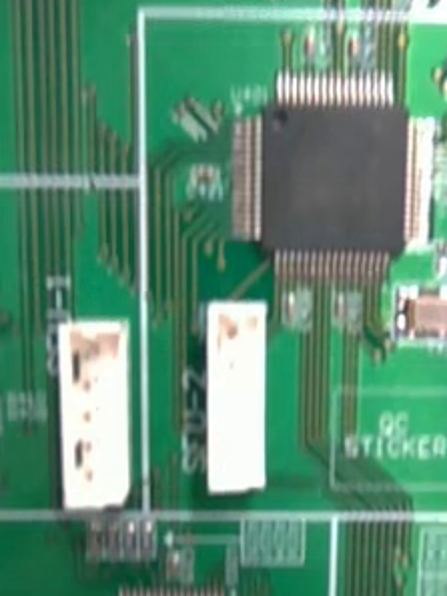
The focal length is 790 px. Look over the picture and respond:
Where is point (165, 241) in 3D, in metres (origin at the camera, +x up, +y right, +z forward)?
(0.004, -0.004, 0.057)

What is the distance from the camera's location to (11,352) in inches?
2.23

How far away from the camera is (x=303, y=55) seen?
57 millimetres

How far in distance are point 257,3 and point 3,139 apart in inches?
0.77

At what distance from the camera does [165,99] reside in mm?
57

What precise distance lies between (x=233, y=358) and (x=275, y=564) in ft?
0.053

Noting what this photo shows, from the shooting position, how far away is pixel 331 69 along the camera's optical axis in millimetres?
57

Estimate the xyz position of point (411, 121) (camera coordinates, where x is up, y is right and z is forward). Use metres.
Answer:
(0.012, 0.013, 0.057)

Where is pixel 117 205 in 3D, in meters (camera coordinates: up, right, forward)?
(0.006, -0.007, 0.057)

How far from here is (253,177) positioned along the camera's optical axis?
0.057 metres

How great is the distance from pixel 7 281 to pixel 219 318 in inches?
0.62

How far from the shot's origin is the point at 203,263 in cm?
5.7

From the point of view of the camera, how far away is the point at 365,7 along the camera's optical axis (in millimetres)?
57

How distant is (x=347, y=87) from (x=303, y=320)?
0.053 ft

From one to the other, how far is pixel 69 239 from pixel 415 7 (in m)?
0.028

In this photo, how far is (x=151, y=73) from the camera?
57mm

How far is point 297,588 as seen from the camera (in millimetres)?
57
